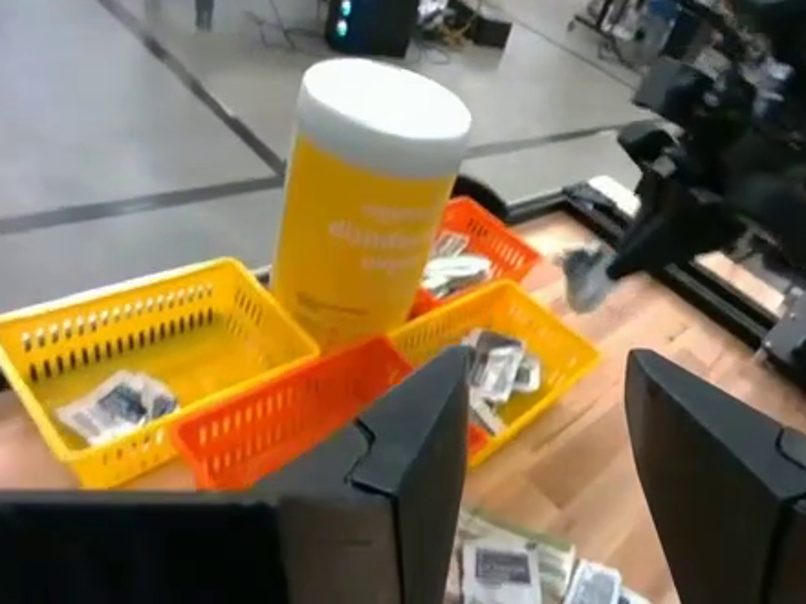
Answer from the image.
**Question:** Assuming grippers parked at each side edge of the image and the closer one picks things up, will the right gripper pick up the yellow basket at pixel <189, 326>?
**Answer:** No

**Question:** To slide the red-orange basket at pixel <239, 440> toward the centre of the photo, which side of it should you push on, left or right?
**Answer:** Left

